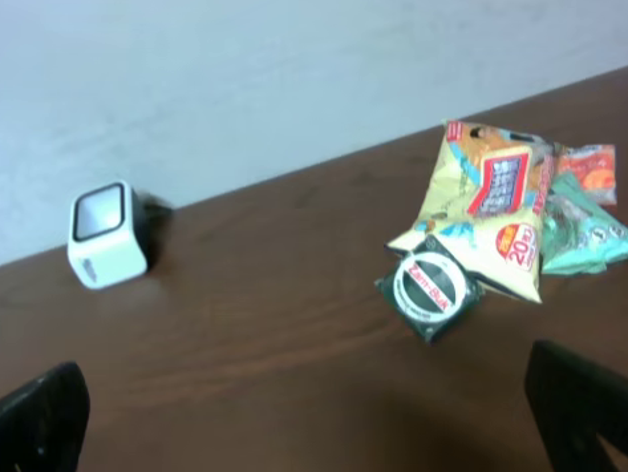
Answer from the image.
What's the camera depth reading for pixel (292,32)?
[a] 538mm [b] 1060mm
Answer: a
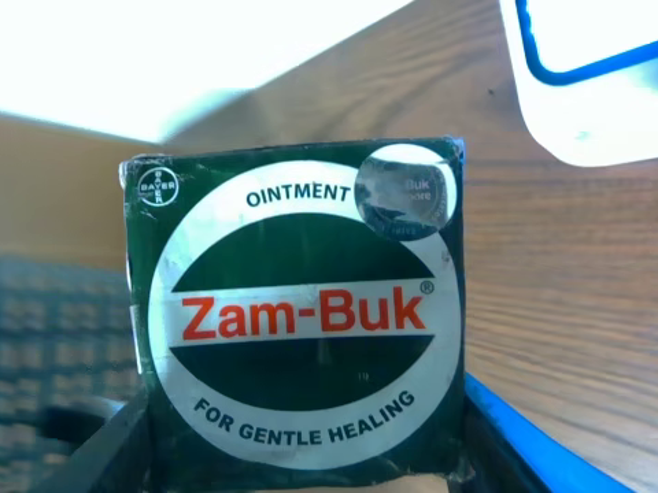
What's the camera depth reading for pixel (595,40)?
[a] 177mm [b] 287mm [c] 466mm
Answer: a
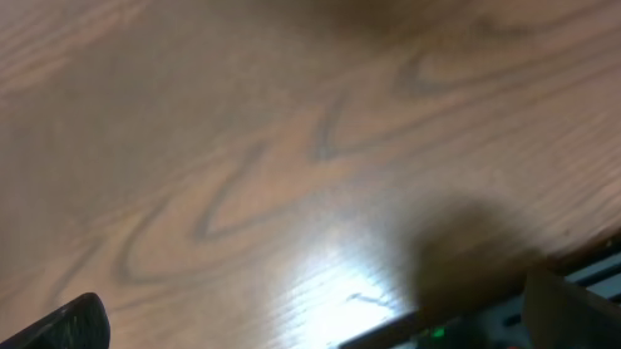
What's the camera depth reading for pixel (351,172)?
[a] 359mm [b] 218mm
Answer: a
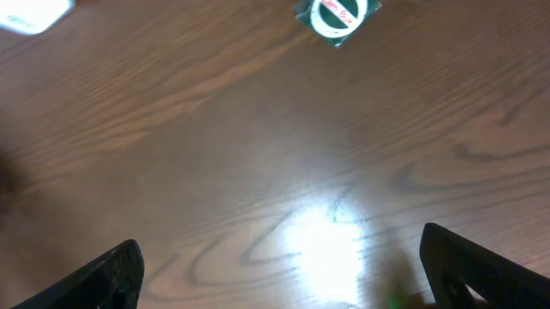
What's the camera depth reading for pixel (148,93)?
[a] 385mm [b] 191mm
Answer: a
